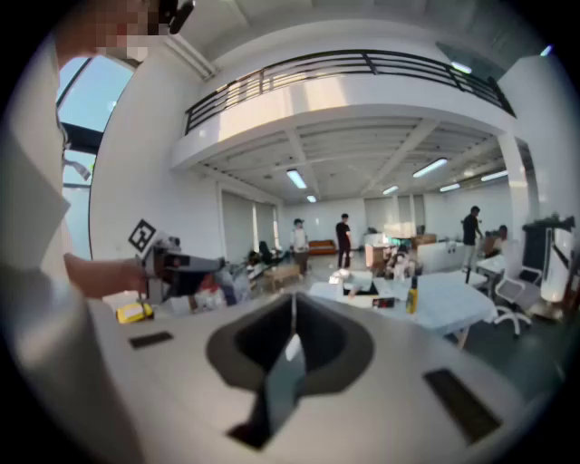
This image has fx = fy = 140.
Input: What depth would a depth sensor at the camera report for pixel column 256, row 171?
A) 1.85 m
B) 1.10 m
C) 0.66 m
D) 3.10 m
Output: D
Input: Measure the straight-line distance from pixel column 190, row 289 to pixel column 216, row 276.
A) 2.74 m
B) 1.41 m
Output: A
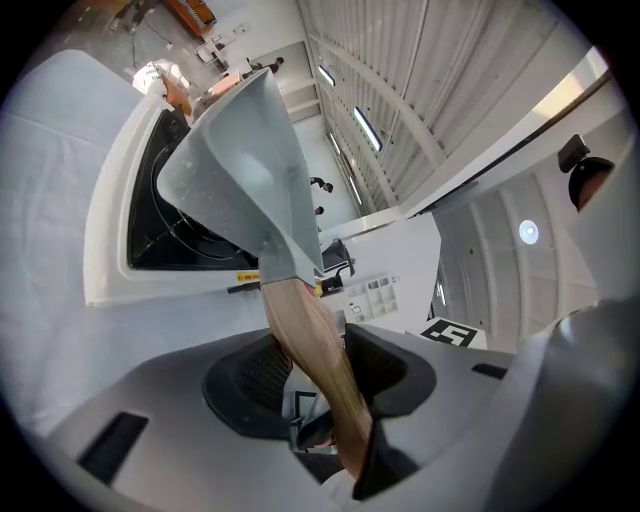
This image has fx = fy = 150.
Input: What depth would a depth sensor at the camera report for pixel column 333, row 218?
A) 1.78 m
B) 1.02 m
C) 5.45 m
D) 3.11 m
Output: C
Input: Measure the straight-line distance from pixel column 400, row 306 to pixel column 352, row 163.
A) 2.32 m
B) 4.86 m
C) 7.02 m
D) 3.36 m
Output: B
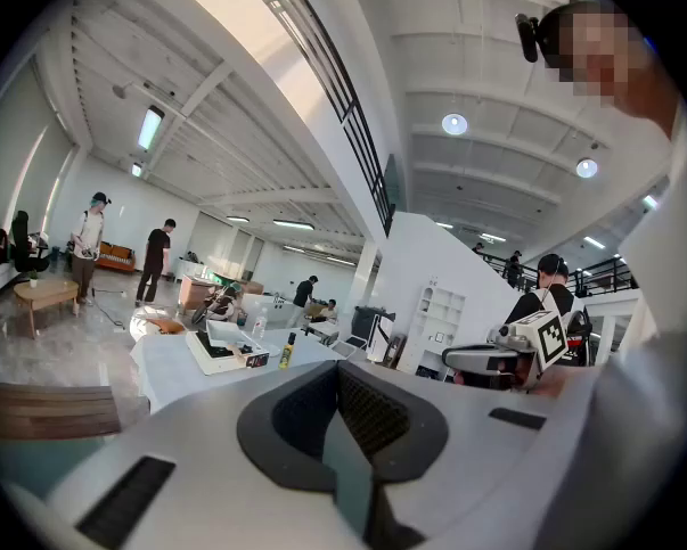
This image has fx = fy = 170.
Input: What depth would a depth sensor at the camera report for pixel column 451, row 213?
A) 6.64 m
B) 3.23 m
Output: A
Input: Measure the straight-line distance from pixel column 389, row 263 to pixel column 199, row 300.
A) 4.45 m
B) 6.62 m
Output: A
